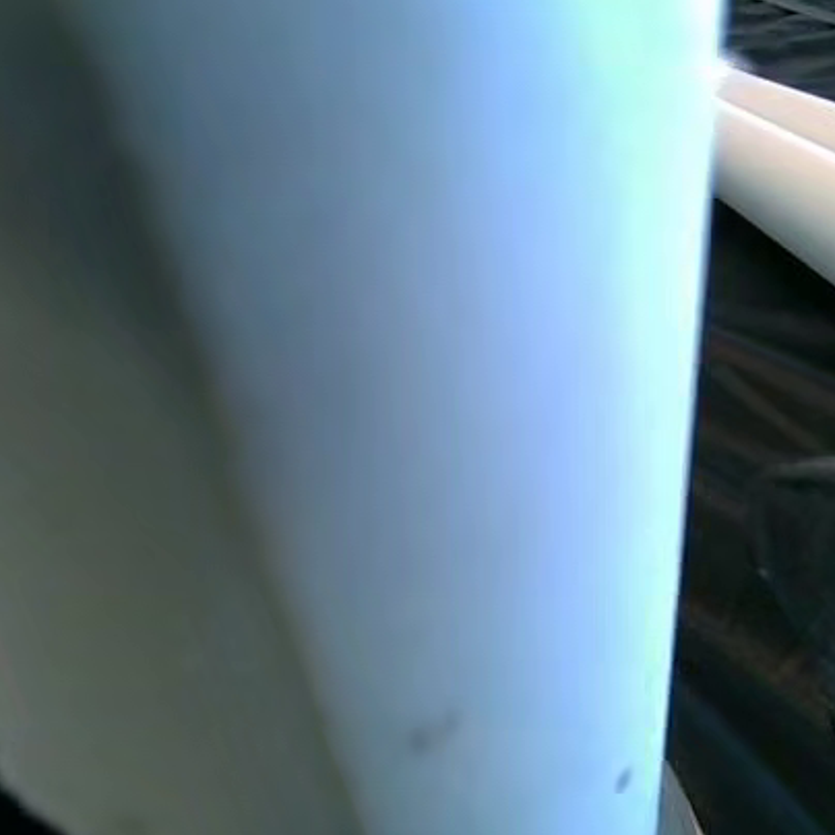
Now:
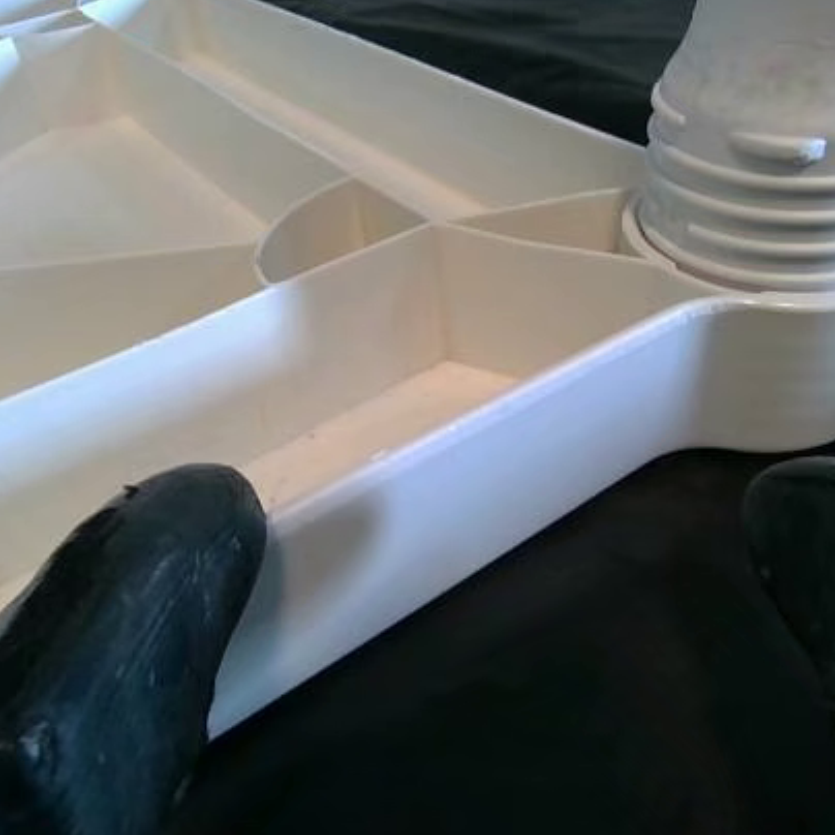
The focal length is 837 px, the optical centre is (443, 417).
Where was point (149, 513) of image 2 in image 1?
on the gripper
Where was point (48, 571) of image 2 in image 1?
on the gripper
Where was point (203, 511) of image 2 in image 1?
on the gripper
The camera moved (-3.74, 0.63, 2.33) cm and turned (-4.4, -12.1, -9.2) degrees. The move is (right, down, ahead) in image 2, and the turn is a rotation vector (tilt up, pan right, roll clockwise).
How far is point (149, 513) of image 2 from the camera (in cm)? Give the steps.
Same point in image 1: it moves with the camera, so can't triangulate
Depth ≈ 8.0 cm
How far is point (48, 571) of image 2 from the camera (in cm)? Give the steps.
Same point in image 1: it moves with the camera, so can't triangulate
Depth ≈ 7.2 cm
